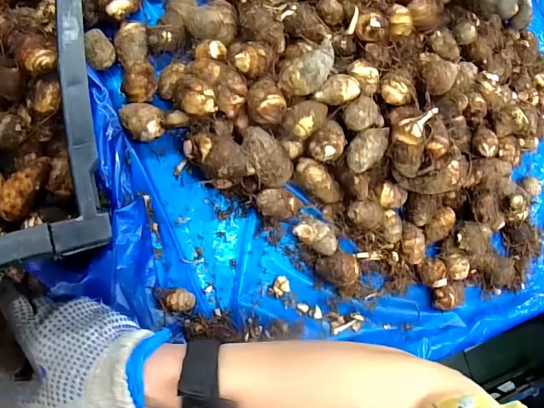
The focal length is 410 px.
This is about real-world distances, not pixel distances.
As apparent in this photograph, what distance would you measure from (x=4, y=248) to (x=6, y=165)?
0.213 metres

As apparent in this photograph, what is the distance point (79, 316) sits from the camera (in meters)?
0.260

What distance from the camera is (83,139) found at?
0.199m

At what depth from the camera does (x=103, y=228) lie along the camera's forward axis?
20.1 cm

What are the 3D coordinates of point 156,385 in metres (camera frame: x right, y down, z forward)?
(-0.074, 0.112, 0.228)

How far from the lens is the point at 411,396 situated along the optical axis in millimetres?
226

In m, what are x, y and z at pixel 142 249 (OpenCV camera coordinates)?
(-0.131, 0.043, 0.393)

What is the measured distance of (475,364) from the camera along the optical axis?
1.494 meters

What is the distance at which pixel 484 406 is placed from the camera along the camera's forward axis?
0.189 metres

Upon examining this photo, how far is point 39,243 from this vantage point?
7.24 inches

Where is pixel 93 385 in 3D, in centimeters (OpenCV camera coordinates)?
(-11.9, 11.4, 22.6)

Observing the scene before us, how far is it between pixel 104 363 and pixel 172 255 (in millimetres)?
186

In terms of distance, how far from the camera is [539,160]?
0.582 m

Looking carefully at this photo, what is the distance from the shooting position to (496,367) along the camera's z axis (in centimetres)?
150.9
